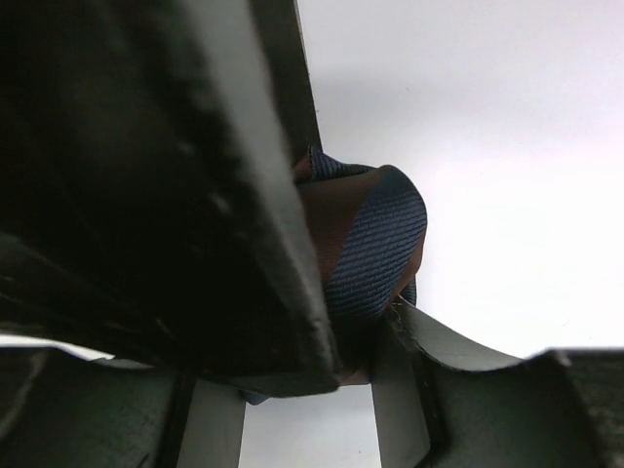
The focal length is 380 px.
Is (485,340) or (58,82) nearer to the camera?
(58,82)

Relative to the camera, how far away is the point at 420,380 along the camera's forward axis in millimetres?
71

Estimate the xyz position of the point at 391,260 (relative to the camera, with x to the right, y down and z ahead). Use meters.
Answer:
(0.019, 0.006, 0.096)

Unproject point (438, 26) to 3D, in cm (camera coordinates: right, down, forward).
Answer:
(4.6, -7.8, 14.1)

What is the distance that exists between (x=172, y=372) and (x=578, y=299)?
153 mm

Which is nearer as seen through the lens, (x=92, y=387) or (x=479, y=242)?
(x=92, y=387)

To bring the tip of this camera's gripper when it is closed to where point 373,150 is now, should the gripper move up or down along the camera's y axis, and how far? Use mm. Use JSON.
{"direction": "up", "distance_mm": 51}

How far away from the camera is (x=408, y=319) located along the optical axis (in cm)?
9.6

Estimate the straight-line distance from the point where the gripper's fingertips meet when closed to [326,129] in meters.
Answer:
0.060

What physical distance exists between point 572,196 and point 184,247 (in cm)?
15.2

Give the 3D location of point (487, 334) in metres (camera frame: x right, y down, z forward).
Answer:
(0.070, 0.040, 0.153)

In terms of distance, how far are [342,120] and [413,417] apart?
0.359ft

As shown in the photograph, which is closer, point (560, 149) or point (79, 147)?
point (79, 147)

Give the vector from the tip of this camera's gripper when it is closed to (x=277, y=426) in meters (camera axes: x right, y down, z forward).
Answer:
(-0.015, 0.066, 0.018)

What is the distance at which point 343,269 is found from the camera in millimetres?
91

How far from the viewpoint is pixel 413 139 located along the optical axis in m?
0.146

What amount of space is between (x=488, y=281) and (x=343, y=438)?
9.1 cm

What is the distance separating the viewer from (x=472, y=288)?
15.1cm

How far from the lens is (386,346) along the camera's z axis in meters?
0.102

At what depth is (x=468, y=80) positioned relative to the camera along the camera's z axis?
142 millimetres

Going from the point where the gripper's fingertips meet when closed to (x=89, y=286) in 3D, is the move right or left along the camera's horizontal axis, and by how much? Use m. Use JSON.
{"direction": "left", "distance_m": 0.026}

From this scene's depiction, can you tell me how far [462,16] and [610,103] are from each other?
0.206 ft

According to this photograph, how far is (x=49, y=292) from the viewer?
46 millimetres

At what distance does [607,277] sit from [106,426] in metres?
0.170

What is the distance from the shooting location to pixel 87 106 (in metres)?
0.032
